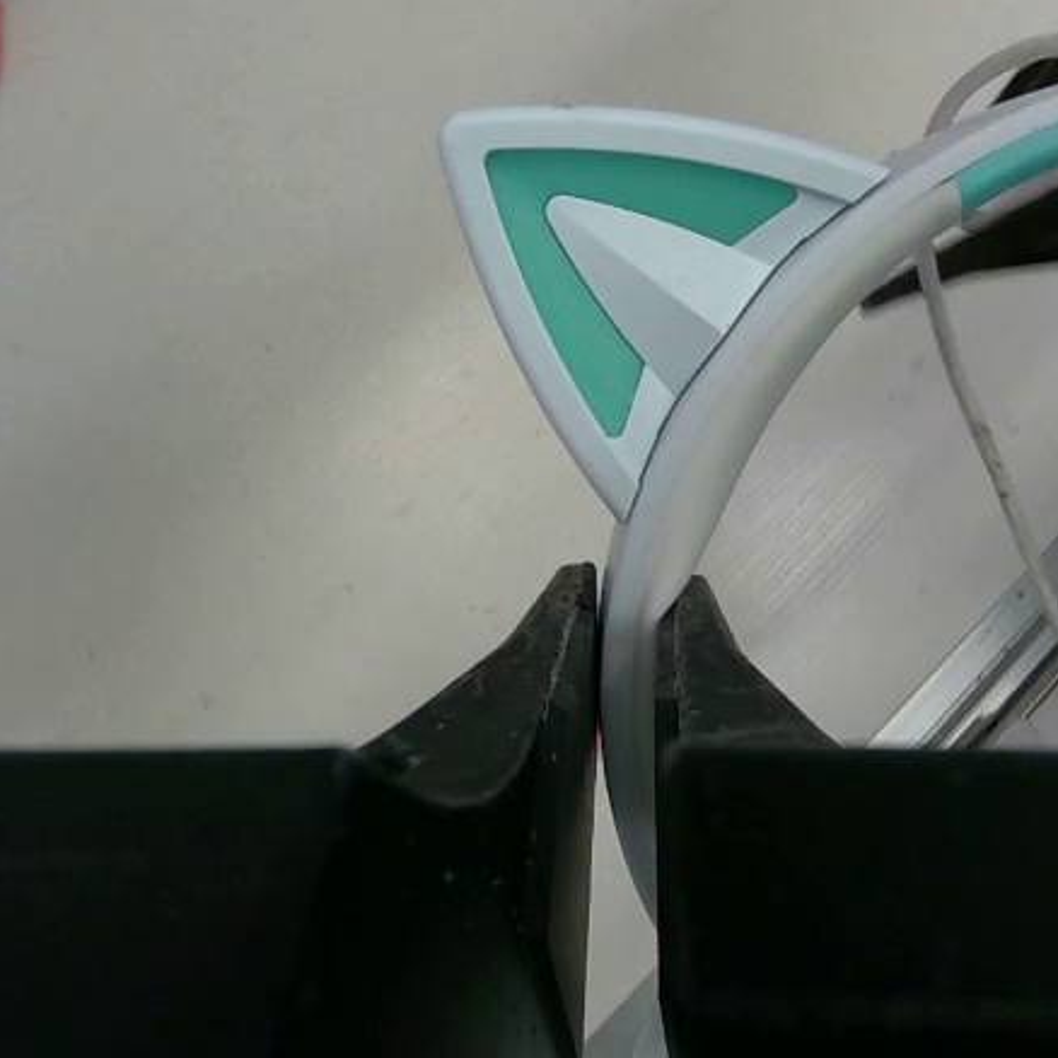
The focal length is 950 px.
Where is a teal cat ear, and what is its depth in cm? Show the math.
Pixel: (624, 230)
Opposite edges: (455, 119), (731, 328)
Apparent size = √((731 − 455)² + (328 − 119)²) = 346 px
Actual size ≈ 4.2 cm
Depth = focal length × actual size / apparent size = 950 × 4.2 / 346 = 11.5 cm
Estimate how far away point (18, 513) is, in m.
0.360
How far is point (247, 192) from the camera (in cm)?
39.3
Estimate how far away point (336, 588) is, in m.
0.386
